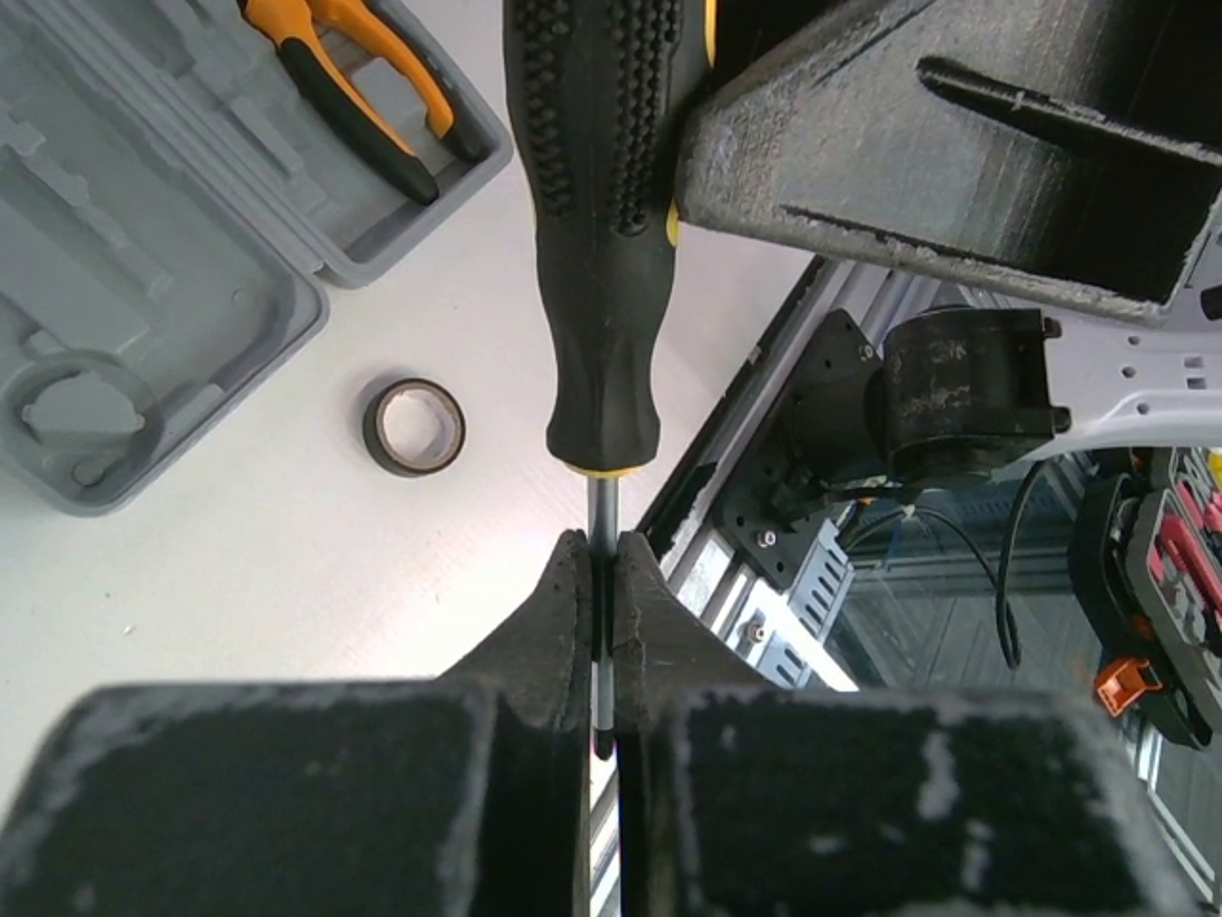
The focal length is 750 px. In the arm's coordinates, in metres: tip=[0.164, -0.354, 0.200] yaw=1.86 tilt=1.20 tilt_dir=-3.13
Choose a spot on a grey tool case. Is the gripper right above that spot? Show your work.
Grey tool case: pixel (184, 205)
Where the gripper would land: (337, 597)
Error right in the image ≈ -0.073 m
Error up in the image ≈ 0.145 m
Image right, in the arm's axes = (cos(yaw), sin(yaw)) = (cos(1.86), sin(1.86)) = (-0.285, 0.958)
Image up, in the arm's axes = (-sin(yaw), cos(yaw)) = (-0.958, -0.285)
Move = error right × image right + error up × image up = -0.073 × (-0.285, 0.958) + 0.145 × (-0.958, -0.285) = (-0.118, -0.111) m
New position = tip + move = (0.164, -0.354) + (-0.118, -0.111) = (0.046, -0.465) m
Length of the move = √((-0.118)² + (-0.111)²) = 0.162 m
Lined up (within 0.02 m)? 0.162 ≥ 0.02, so no
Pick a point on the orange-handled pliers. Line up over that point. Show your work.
Orange-handled pliers: pixel (401, 170)
Where the gripper would land: (337, 597)
Error right in the image ≈ 0.006 m
Error up in the image ≈ 0.182 m
Image right, in the arm's axes = (cos(yaw), sin(yaw)) = (cos(1.86), sin(1.86)) = (-0.285, 0.958)
Image up, in the arm's axes = (-sin(yaw), cos(yaw)) = (-0.958, -0.285)
Move = error right × image right + error up × image up = 0.006 × (-0.285, 0.958) + 0.182 × (-0.958, -0.285) = (-0.176, -0.046) m
New position = tip + move = (0.164, -0.354) + (-0.176, -0.046) = (-0.012, -0.400) m
Length of the move = √((-0.176)² + (-0.046)²) = 0.182 m
Lined up before the move (within 0.02 m)? 0.182 ≥ 0.02, so no
